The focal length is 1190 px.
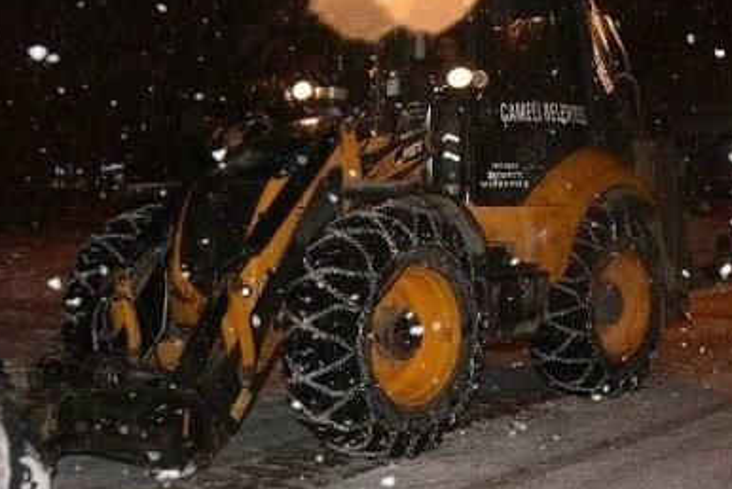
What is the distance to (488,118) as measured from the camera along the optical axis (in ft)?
24.4

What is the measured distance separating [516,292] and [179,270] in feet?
7.23

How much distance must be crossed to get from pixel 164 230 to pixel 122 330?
23.7 inches

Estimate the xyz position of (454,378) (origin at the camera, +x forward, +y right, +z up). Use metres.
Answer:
(6.66, 0.49, -0.74)

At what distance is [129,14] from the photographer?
886 inches

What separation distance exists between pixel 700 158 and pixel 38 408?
28.2 metres

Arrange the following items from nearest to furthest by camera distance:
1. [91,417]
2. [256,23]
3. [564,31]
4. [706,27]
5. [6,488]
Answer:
[6,488], [91,417], [564,31], [256,23], [706,27]

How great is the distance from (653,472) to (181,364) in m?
2.54

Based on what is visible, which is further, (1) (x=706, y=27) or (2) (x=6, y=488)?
(1) (x=706, y=27)

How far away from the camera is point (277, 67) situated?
768 inches

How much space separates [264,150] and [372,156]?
64 cm

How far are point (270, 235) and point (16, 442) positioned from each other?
1883 millimetres

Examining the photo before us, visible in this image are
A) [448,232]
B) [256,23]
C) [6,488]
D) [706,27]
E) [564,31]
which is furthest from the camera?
[706,27]

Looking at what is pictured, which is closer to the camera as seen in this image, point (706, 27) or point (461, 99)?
point (461, 99)

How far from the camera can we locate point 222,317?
5902mm

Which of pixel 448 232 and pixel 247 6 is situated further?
pixel 247 6

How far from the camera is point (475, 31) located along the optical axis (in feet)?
23.9

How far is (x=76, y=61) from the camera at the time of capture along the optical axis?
2373cm

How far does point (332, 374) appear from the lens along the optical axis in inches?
233

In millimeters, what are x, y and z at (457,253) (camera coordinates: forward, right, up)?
(6703, 518, -47)

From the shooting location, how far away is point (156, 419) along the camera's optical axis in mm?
5482

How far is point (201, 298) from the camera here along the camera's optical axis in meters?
6.50

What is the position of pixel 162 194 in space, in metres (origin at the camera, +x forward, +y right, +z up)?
(8.11, -1.39, 0.34)
